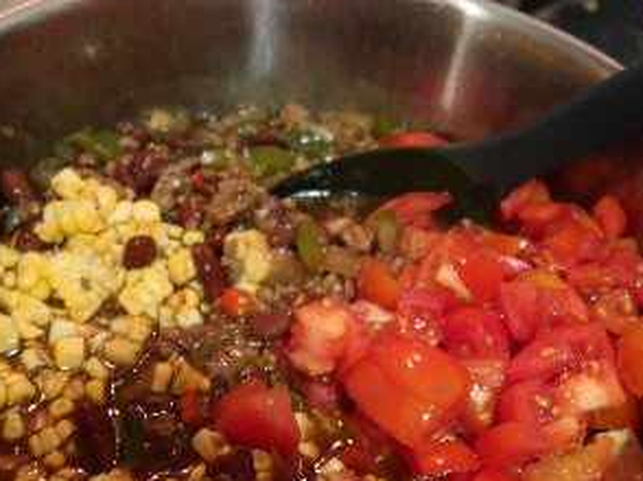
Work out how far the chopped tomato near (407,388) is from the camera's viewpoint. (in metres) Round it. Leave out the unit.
0.36
